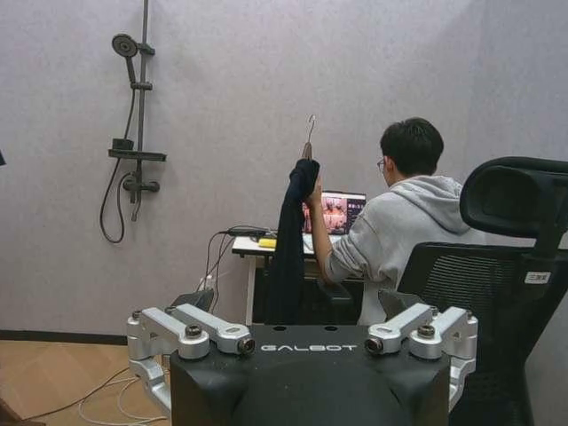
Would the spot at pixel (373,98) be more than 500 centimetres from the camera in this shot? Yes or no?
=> No.
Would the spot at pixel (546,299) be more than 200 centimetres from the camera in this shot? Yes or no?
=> No.
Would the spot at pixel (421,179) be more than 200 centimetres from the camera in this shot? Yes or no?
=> No.
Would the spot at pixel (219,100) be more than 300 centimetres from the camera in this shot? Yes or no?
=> No.
